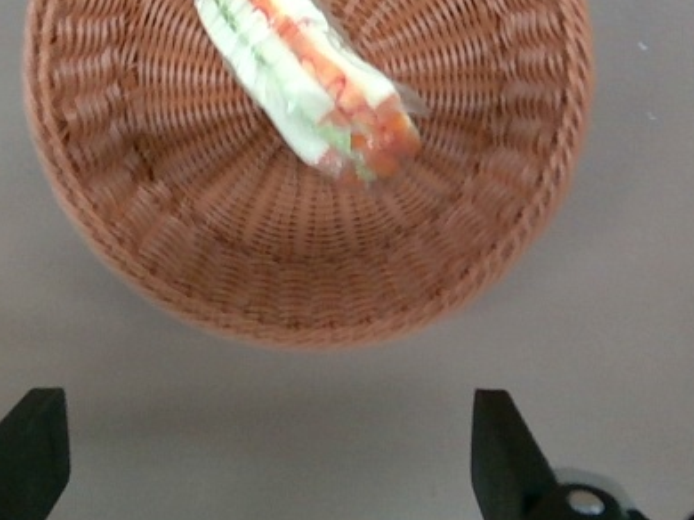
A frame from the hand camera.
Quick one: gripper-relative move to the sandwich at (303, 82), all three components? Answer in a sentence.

I'd say 0.3cm to the right, 7.0cm up and 14.5cm forward.

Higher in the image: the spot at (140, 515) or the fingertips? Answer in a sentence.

The fingertips are higher in the image.

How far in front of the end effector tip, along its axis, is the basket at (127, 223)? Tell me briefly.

About 23.0cm, forward only.

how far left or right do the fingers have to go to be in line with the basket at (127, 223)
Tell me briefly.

Approximately 10.0cm to the left.

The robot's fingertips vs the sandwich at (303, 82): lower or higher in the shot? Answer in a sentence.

In the shot, the robot's fingertips appear lower than the sandwich at (303, 82).

